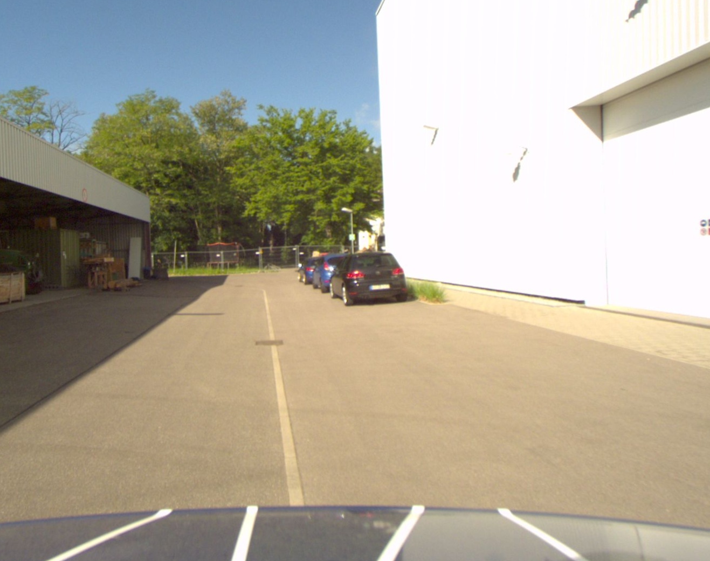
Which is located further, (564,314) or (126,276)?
(126,276)

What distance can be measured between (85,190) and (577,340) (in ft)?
60.4

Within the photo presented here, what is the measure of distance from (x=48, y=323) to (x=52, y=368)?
5.45 metres

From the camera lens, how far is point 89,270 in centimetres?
2175

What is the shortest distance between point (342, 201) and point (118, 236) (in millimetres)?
17990

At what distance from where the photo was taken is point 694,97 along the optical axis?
32.0ft

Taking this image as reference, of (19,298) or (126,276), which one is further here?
(126,276)

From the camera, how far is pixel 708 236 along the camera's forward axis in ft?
32.0

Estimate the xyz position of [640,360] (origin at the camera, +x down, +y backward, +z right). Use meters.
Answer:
(1.02, -7.39, 3.58)

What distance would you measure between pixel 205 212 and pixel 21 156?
143 feet

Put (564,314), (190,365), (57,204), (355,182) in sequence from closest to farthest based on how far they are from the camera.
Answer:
(190,365)
(564,314)
(57,204)
(355,182)

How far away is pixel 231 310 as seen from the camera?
14641 millimetres

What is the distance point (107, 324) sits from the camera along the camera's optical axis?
10.8m

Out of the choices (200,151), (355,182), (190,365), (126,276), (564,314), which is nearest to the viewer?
(190,365)

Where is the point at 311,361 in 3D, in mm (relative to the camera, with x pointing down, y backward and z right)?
(1281, -7896, -762)

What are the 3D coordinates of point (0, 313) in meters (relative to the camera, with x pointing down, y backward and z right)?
(0.99, -12.36, -10.17)

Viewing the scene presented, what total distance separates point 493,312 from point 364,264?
3.47 metres

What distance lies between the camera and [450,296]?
648 inches

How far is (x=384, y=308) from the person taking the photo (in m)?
14.0

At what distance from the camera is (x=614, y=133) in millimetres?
11648

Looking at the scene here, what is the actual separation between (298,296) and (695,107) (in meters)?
12.6

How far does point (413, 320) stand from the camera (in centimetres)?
1167

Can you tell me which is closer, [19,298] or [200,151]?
[19,298]
